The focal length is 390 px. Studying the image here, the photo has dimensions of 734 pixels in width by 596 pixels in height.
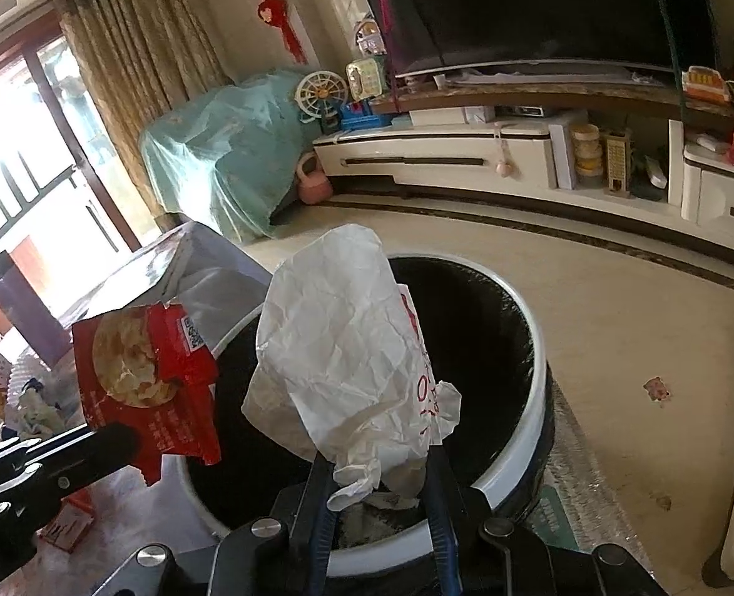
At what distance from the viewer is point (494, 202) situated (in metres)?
1.26

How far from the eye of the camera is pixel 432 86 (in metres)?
1.25

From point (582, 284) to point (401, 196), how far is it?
890 millimetres

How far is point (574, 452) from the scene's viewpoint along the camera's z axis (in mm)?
384

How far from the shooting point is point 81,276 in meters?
2.74

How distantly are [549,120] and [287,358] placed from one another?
46.77 inches

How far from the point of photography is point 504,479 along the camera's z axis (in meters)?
0.12

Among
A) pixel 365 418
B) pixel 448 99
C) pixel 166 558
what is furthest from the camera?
pixel 448 99

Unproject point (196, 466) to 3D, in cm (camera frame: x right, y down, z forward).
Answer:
(-8.7, 8.2, 16.8)

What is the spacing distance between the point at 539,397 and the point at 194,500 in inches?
6.01

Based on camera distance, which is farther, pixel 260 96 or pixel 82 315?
pixel 260 96

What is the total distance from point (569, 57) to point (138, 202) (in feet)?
7.83

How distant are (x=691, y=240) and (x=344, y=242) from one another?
1.13 m

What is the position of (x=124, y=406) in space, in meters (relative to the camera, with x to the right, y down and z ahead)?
(-0.100, 0.041, 0.132)

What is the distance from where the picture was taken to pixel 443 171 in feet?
4.33

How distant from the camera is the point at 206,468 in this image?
0.17 m

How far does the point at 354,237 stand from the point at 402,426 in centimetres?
5.1

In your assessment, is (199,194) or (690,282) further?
(199,194)

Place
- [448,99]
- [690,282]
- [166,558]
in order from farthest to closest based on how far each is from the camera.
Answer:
[448,99]
[690,282]
[166,558]

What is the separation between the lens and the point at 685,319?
656mm

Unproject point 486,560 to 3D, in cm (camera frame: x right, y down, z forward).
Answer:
(2.4, 5.2, 6.2)

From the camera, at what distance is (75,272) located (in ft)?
8.85

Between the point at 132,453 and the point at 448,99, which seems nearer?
the point at 132,453
